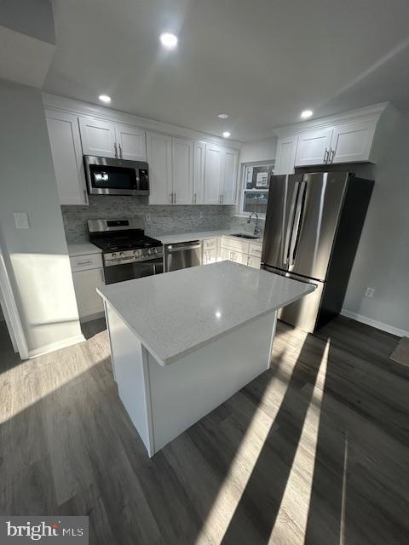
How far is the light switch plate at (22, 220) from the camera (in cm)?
189.3
